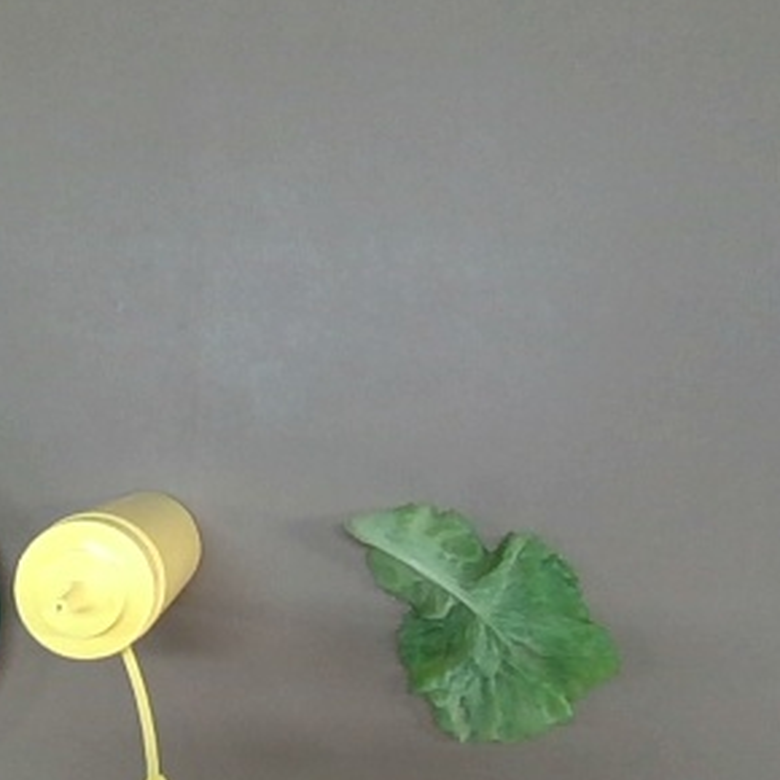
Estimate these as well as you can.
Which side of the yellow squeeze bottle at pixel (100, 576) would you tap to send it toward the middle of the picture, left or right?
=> left
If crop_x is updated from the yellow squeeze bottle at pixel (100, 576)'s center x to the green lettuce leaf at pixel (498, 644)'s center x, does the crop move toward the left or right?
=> right
